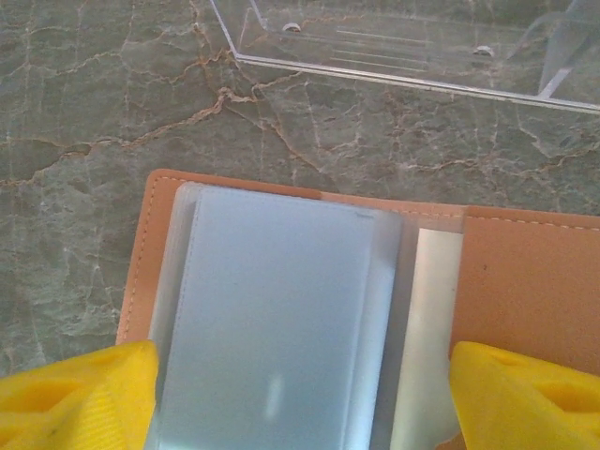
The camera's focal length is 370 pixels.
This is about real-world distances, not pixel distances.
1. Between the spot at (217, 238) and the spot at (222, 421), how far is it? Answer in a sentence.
The spot at (222, 421) and the spot at (217, 238) sit about 5.1 centimeters from each other.
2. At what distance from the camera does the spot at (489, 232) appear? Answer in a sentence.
The picture puts the spot at (489, 232) at a depth of 9.5 centimeters.
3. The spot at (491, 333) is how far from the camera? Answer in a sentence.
The camera sees the spot at (491, 333) at a depth of 9.1 centimeters.
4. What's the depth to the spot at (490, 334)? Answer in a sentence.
The picture puts the spot at (490, 334) at a depth of 9.1 centimeters.
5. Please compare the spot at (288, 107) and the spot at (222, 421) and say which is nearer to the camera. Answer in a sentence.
Weighing the spot at (288, 107) against the spot at (222, 421) for camera distance, the nearer is the spot at (222, 421).
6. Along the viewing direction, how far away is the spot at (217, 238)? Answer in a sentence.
From the lens, the spot at (217, 238) is about 10.7 centimeters away.
